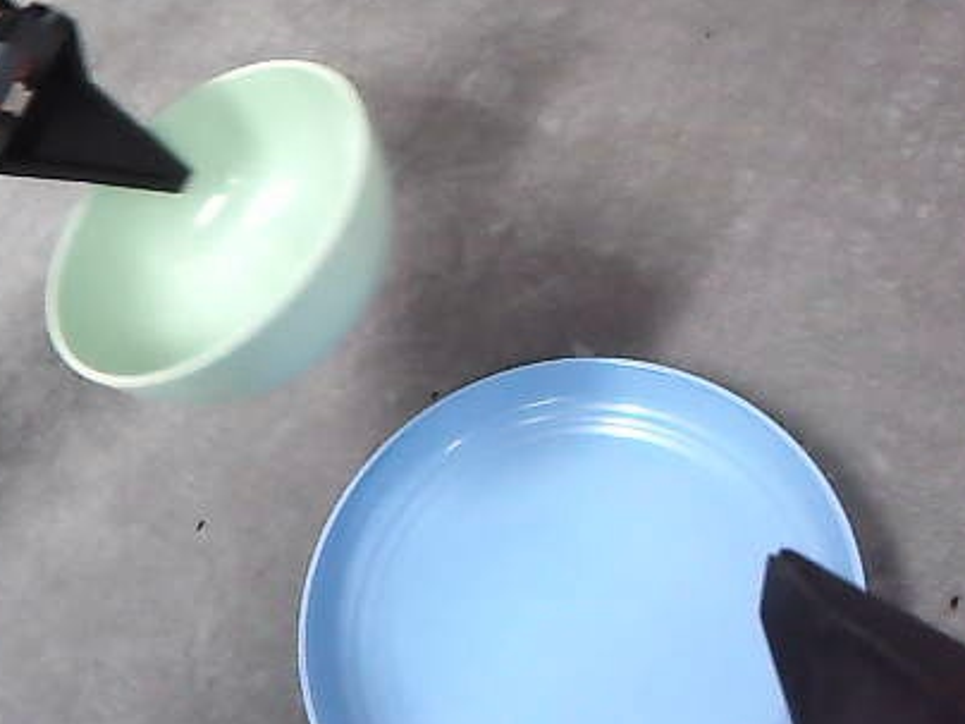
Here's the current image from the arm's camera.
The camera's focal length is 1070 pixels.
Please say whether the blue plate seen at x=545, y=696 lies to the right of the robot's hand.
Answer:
yes
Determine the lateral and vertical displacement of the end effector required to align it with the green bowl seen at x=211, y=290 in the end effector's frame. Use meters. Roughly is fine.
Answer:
left: 0.06 m / down: 0.07 m
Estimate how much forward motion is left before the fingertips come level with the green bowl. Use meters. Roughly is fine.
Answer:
0.31 m
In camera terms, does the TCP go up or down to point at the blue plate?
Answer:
down
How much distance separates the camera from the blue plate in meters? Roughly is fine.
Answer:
0.38 m
